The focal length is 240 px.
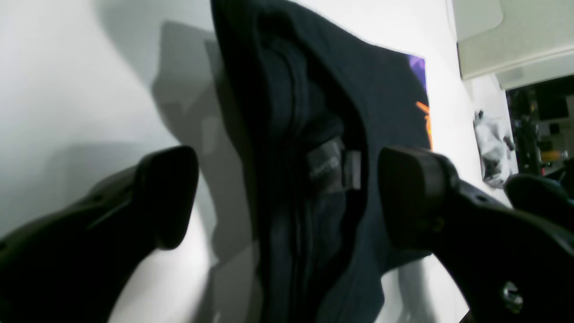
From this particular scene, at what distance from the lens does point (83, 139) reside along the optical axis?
96 mm

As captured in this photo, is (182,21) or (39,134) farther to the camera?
(182,21)

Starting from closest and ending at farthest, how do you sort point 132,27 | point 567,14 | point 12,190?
point 12,190 < point 132,27 < point 567,14

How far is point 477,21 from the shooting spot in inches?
18.46

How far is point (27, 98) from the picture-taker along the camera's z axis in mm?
87

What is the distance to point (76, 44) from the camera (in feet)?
0.32

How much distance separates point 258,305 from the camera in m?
0.13

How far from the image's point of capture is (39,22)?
0.09 meters

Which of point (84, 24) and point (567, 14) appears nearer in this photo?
point (84, 24)

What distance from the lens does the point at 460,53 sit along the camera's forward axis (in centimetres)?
48.5

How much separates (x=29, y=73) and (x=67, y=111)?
0.055 feet

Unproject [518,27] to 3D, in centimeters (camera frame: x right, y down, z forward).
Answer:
(40.4, -24.4, 42.6)

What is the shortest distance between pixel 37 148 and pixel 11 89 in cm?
2.2

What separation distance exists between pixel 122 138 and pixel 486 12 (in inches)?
24.97

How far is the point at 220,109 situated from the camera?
13.3cm

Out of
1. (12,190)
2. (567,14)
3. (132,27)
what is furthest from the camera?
(567,14)

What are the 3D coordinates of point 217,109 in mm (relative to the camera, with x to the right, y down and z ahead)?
(-41, -30, 133)

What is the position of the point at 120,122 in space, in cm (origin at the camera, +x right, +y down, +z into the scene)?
(-7.4, -1.8, 10.5)

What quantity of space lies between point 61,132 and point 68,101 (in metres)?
0.01

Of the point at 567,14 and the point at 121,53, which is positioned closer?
the point at 121,53

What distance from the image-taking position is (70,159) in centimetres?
9.3

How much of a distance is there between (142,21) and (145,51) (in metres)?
0.01

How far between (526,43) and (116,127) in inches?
24.05
